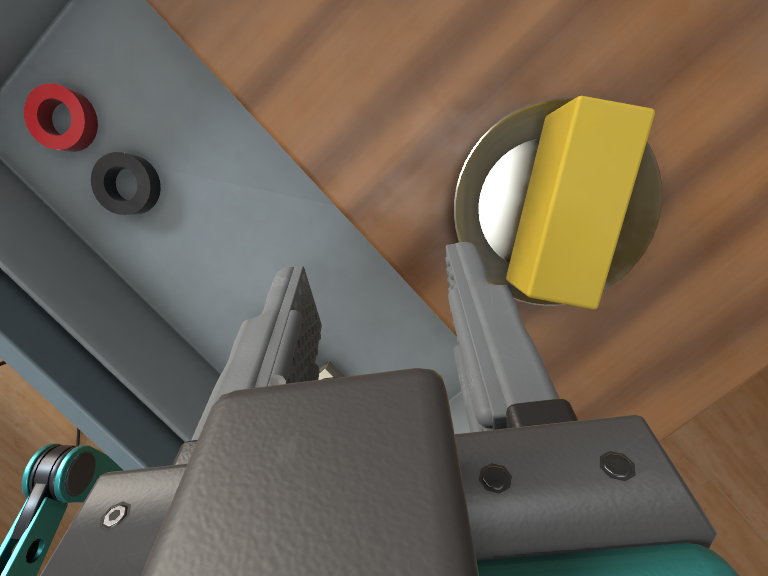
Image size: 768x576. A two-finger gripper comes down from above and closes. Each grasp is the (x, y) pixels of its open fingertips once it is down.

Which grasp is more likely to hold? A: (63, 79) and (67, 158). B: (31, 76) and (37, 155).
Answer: A

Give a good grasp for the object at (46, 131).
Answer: [[62, 161], [69, 76]]

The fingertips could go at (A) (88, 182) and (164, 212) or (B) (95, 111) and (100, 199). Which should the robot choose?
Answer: A

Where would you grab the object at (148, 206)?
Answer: [[127, 143], [131, 225]]

